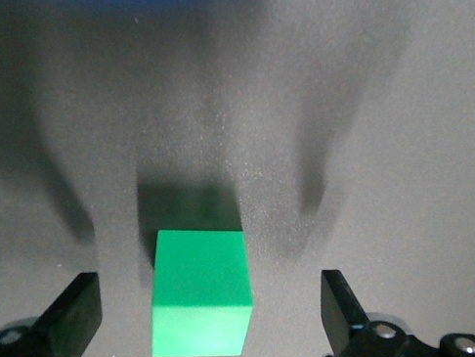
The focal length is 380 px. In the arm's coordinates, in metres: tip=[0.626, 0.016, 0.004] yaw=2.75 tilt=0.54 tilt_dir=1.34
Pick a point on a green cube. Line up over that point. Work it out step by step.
Green cube: pixel (203, 292)
Spot straight below the gripper: (211, 296)
Gap right in the image ≈ -0.002 m
Gap up in the image ≈ 0.029 m
Image right, in the arm's axes = (cos(yaw), sin(yaw)) = (cos(2.75), sin(2.75)) = (-0.924, 0.382)
Image up, in the arm's axes = (-sin(yaw), cos(yaw)) = (-0.382, -0.924)
Move = gap right × image right + gap up × image up = -0.002 × (-0.924, 0.382) + 0.029 × (-0.382, -0.924) = (-0.009, -0.028) m
Goal = tip + move = (0.626, 0.016) + (-0.009, -0.028) = (0.617, -0.012) m
Length of the move = √((-0.009)² + (-0.028)²) = 0.029 m
Lined up already (within 0.02 m)? 0.029 ≥ 0.02, so no
